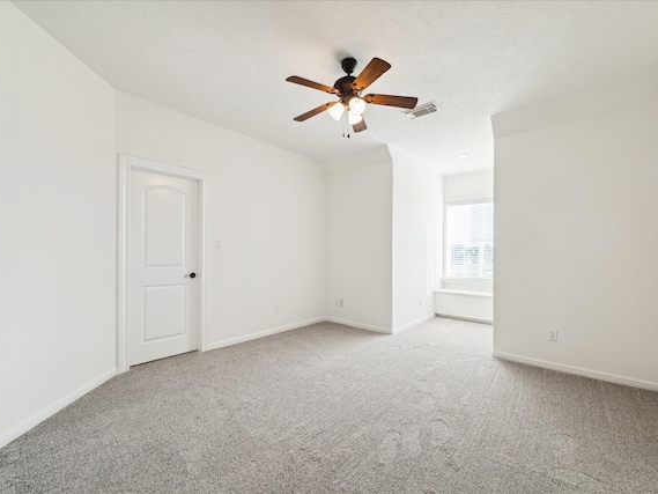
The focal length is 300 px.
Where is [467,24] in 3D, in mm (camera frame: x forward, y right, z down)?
(1993, 936, -1493)

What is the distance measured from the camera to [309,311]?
5.05 metres

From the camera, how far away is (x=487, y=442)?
1944 millimetres

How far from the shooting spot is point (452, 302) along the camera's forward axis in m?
5.48

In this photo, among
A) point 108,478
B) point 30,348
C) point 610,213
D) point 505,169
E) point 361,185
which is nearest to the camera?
point 108,478

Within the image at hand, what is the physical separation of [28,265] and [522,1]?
145 inches

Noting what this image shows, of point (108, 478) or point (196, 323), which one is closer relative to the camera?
point (108, 478)

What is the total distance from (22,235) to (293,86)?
7.79 feet

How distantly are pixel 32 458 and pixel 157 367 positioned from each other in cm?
138

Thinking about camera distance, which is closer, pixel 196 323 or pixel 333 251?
pixel 196 323

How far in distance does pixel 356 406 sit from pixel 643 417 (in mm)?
2148

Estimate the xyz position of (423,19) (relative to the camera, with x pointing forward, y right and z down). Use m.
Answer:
(1.95, 0.63, -1.50)

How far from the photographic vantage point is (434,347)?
387 cm

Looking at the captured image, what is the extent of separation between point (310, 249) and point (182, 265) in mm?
2091

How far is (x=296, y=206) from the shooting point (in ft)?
16.0

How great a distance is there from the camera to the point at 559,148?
3.11 metres

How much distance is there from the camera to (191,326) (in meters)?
3.68

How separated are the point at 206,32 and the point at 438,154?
11.9 feet

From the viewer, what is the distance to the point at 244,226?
415 cm

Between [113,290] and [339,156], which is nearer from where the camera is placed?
[113,290]

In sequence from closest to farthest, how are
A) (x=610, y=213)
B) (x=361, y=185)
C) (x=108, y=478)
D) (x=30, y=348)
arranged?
(x=108, y=478) → (x=30, y=348) → (x=610, y=213) → (x=361, y=185)

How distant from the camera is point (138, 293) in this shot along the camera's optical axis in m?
3.24

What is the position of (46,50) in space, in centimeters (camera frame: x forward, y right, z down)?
(224, -207, -145)
